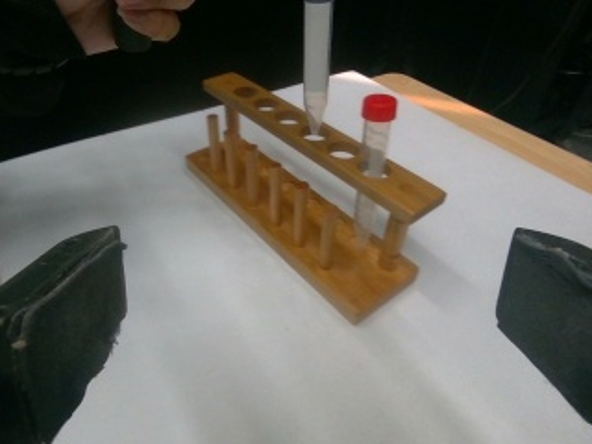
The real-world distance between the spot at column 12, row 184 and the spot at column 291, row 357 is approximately 33.3 cm.
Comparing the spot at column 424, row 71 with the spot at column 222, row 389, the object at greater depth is the spot at column 424, row 71.
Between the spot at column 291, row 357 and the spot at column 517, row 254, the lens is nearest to the spot at column 517, row 254.
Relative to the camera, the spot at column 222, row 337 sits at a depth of 27.0 cm.
